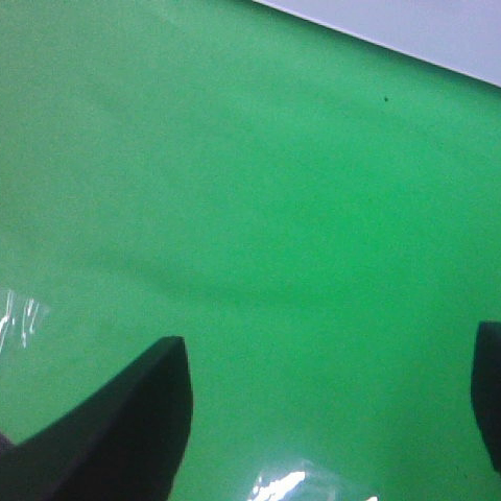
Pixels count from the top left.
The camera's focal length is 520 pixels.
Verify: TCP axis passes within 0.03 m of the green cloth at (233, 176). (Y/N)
N
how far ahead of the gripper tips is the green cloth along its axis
0.201 m
